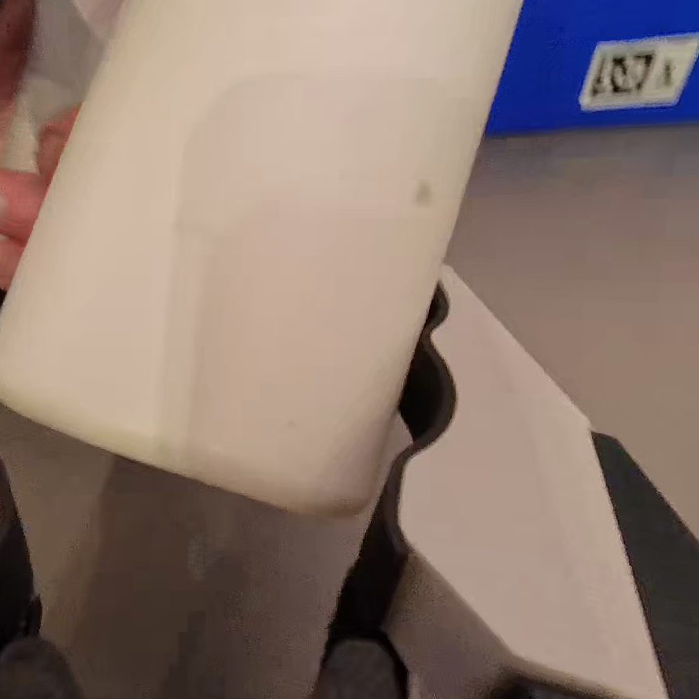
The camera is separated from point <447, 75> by 10 cm.
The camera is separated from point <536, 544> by 8 cm.
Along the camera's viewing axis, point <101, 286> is 9 cm out.
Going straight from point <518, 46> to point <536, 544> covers 28 cm.
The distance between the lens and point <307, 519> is 21 cm.
